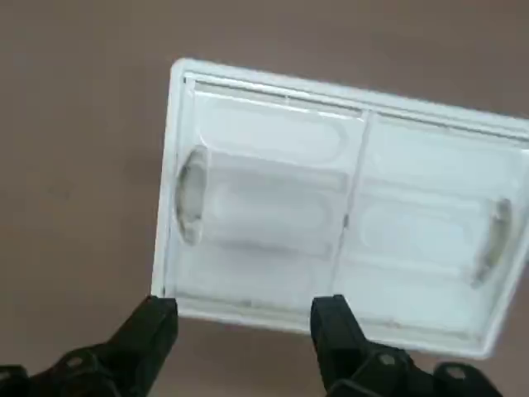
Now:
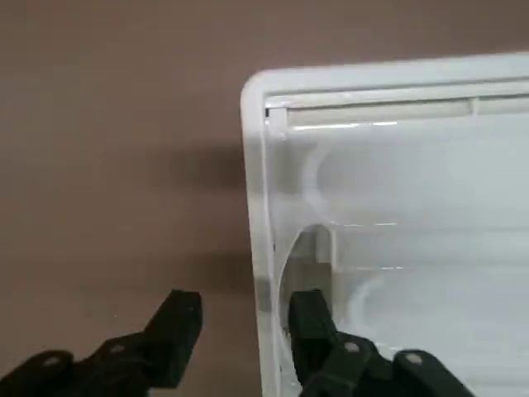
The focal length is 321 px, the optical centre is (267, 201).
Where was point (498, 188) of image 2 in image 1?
[294, 142]
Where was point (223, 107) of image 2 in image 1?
[161, 68]
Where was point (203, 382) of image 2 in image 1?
[117, 241]
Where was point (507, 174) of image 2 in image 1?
[298, 135]
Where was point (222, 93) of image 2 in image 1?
[162, 60]
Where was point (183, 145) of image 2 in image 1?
[134, 85]
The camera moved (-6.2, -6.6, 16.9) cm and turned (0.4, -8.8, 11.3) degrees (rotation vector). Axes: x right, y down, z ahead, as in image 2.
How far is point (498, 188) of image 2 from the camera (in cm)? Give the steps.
Match in image 1: (294, 142)
Lens distortion: small
With the camera's turn undone = (294, 142) rotated by (-0.4, 8.8, -11.3) degrees = (332, 134)
Disparity in x = 332 - 498 = -166 px
Pixels from centre = 332 - 267 = 65 px
Depth = (focal length × move right - pixels from centre × move ahead) / disparity = (321 × (-6.2) - 65 × 16.9) / (-166) = (-1990.2 - 1098.5) / (-166) = -3088.7 / (-166) = 18.6 cm
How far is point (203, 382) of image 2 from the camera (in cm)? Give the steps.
Match in image 1: (117, 241)
Lens distortion: small
With the camera's turn undone = (117, 241) rotated by (-0.4, 8.8, -11.3) degrees = (183, 263)
Disparity in y = 263 - 382 = -119 px
Pixels from centre = 263 - 201 = 62 px
Depth = (focal length × move down - pixels from centre × move ahead) / disparity = (321 × (-6.6) - 62 × 16.9) / (-119) = (-2118.6 - 1047.8) / (-119) = -3166.4 / (-119) = 26.6 cm
